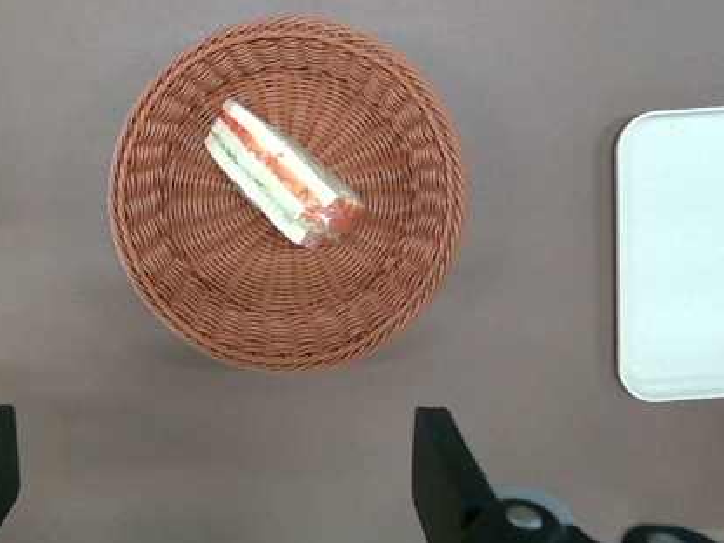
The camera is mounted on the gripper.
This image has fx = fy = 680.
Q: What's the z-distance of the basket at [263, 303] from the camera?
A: 0.605 m.
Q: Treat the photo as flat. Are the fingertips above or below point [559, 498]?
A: Above.
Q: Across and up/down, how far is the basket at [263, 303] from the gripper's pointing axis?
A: Right: 0.008 m / down: 0.112 m.
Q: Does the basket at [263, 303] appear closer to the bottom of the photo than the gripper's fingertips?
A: No.
